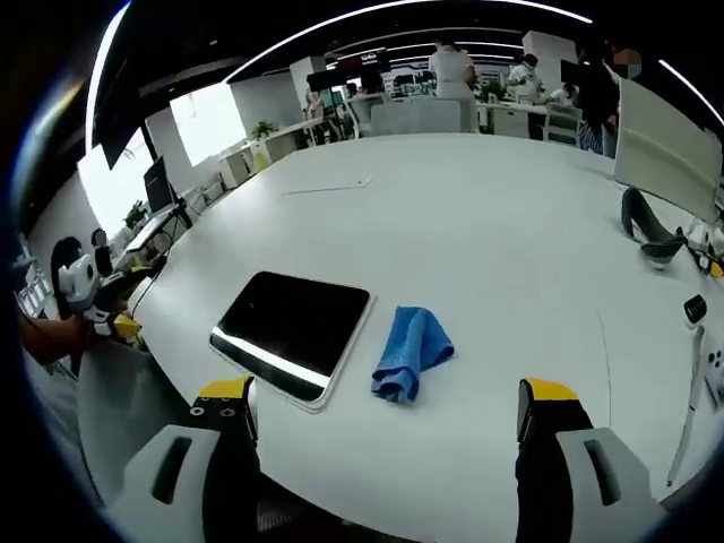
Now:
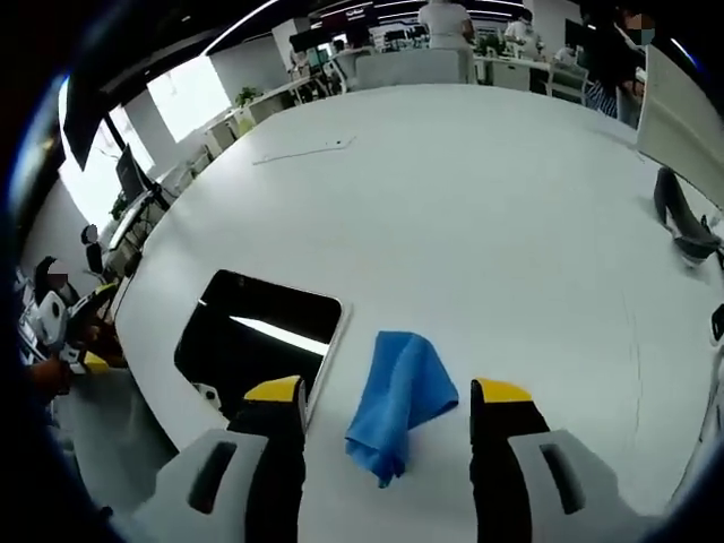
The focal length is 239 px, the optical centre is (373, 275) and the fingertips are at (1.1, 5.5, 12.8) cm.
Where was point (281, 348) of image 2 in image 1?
[317, 327]
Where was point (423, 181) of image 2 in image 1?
[428, 214]
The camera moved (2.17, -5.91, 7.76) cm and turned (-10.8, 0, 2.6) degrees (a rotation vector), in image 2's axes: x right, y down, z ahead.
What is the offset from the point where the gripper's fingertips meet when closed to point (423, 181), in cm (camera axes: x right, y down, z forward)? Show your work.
In image 1: (428, 214)
Lens distortion: too large to triangulate
Depth by eye ≈ 30.8 cm
Right of the camera ≈ 6.9 cm
Down from the camera ≈ -13.0 cm
Offset = (right, down, depth) - fingertips = (6.9, -13.0, 30.8) - (1.1, 5.5, 12.8) = (5.8, -18.5, 18.0) cm
Between the fingers? no
